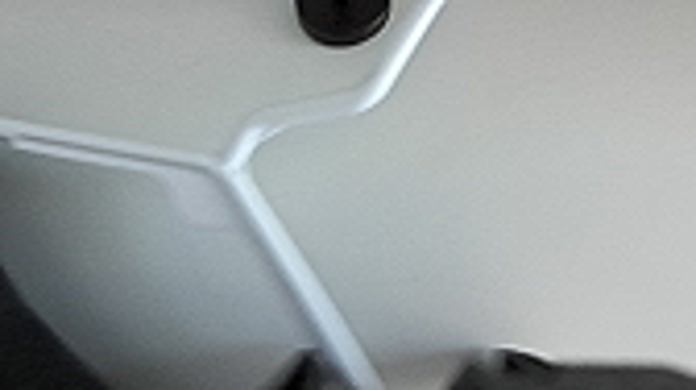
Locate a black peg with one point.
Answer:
[341,10]

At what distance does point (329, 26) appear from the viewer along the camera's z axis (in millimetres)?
149
